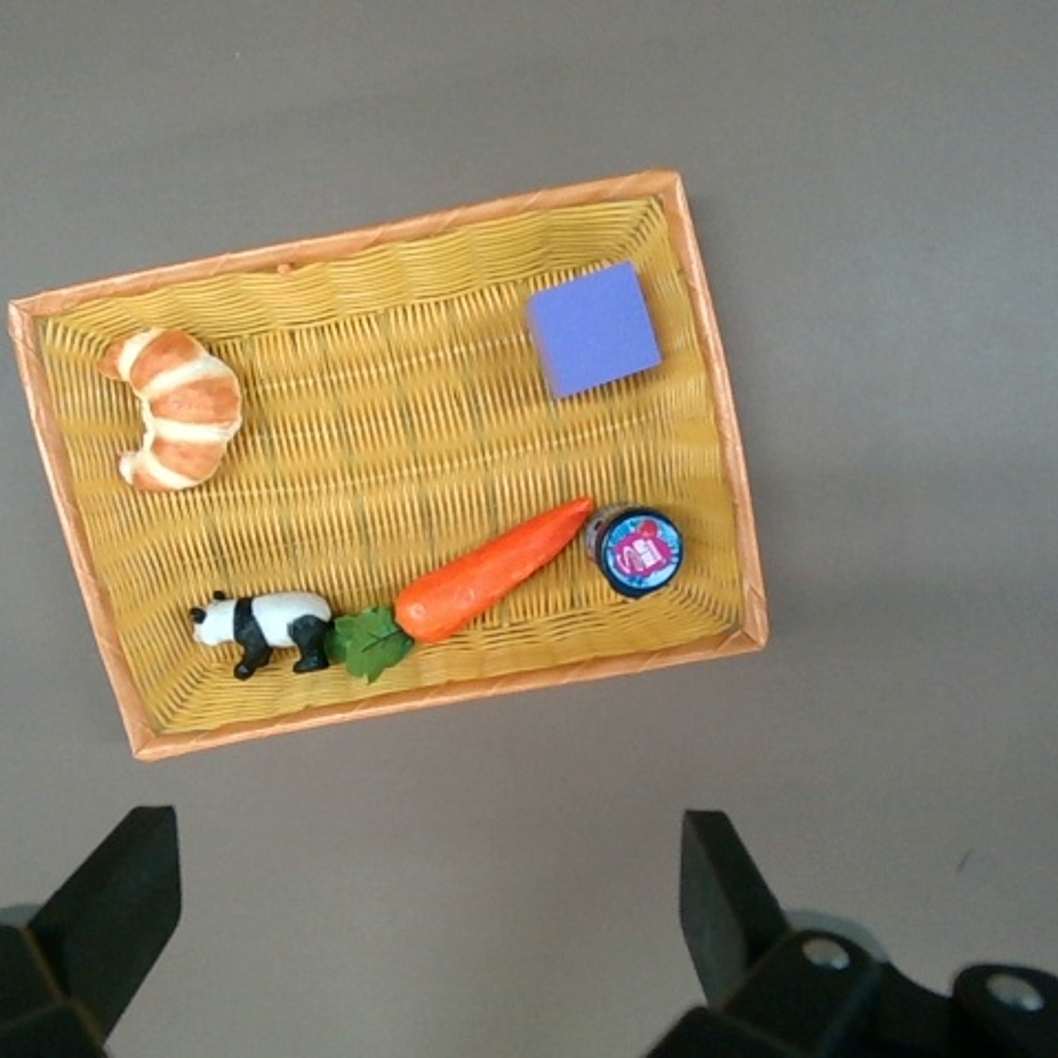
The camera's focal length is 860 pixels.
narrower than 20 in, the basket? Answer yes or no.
yes

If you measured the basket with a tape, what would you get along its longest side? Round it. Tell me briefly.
around 16 in

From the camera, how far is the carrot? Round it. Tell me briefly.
Somewhere near 21 in.

